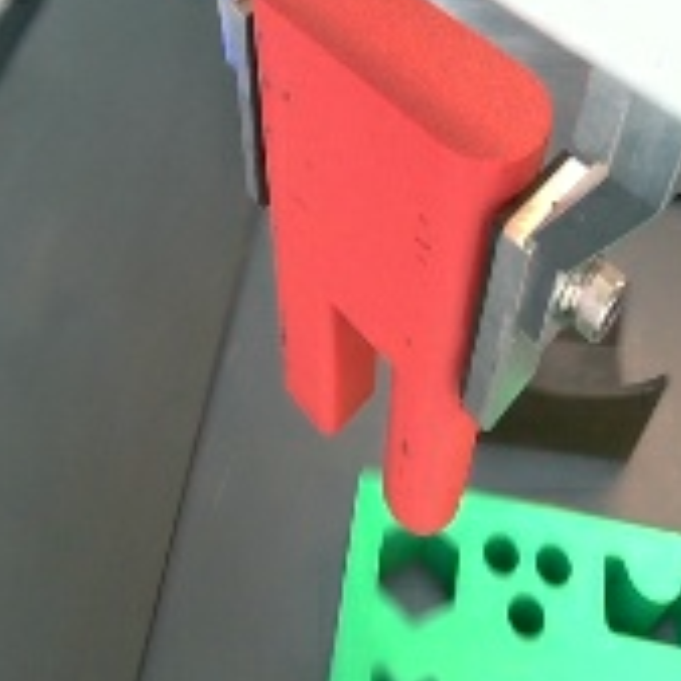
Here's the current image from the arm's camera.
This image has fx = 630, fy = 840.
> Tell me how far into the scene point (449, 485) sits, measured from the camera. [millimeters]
174mm.
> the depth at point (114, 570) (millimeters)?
403mm.
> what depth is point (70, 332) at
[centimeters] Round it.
42cm.
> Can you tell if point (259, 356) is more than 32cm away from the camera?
Yes.
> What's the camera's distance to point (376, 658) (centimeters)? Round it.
35cm.
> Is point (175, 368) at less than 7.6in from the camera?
No.
